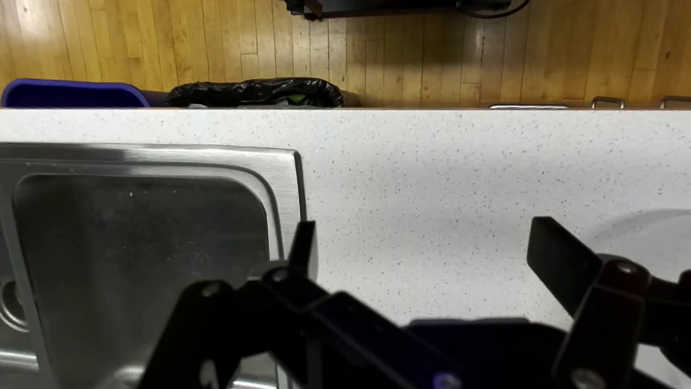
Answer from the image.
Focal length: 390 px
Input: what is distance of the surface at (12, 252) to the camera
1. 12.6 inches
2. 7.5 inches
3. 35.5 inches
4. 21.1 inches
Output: 4
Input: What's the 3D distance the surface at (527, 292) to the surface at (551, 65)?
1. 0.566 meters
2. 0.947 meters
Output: 2
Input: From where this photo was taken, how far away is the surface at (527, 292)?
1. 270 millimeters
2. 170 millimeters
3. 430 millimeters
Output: 3
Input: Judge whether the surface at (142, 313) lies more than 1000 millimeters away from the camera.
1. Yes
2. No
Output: 2
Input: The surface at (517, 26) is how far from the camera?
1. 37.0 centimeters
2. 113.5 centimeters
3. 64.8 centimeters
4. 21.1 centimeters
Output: 2
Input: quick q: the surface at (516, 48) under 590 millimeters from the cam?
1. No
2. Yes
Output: 1
